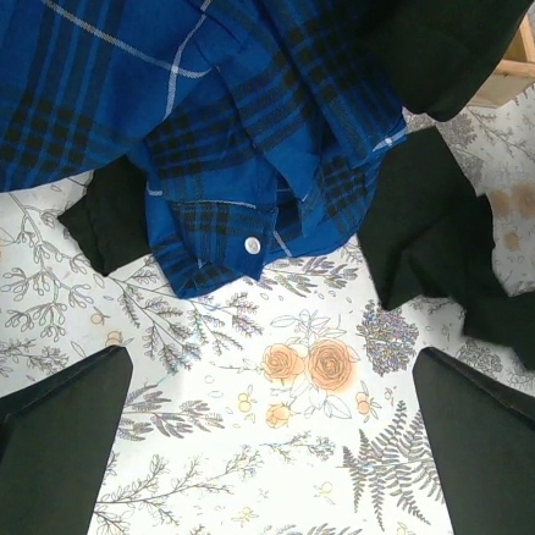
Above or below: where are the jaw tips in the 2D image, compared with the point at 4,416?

Above

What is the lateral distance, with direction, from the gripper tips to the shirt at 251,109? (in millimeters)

Left: 12 millimeters

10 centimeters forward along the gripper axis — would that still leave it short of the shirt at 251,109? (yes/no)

Yes

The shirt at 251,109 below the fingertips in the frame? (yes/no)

No

